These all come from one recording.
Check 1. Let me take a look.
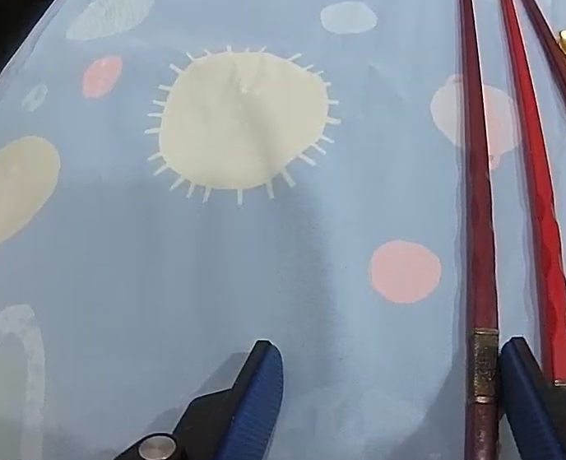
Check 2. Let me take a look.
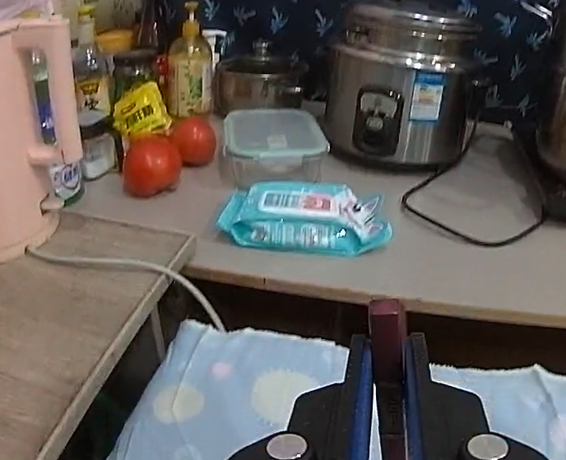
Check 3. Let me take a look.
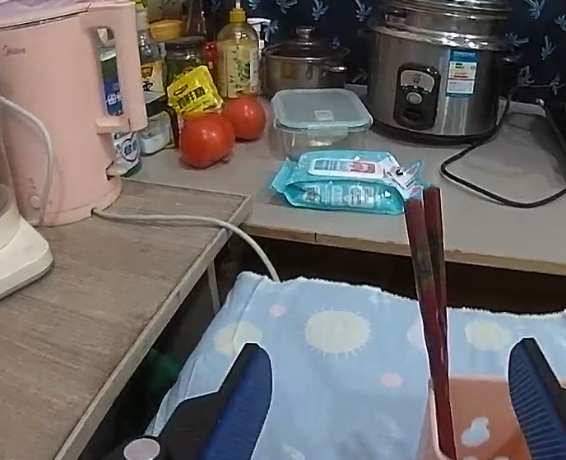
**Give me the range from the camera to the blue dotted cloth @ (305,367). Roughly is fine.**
430 mm.

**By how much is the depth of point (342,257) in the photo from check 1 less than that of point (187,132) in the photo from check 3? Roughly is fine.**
606 mm.

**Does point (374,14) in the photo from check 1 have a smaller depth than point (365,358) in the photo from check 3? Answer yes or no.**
Yes.

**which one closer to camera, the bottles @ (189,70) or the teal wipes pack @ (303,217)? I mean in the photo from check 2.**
The teal wipes pack.

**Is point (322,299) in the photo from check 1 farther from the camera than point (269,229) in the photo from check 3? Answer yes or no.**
No.

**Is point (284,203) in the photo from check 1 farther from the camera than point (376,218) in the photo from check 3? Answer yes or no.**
No.

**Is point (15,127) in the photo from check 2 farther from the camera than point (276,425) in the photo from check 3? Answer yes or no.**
Yes.

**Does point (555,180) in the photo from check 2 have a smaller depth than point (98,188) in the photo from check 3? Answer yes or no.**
No.

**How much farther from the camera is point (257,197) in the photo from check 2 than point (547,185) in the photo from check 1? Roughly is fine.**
473 mm.

